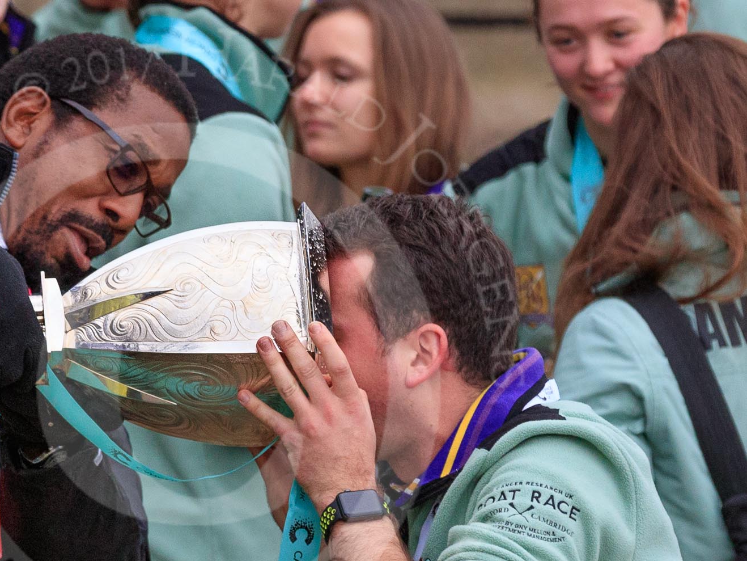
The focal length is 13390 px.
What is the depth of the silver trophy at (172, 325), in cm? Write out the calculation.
Edges: (64, 318), (330, 318)
Actual span: about 27.9 cm
Span in pixels = 330 - 64 = 266 px
Distance = focal length * actual span / span in pixels = 13390 * 27.9 / 266 = 1404.4 cm
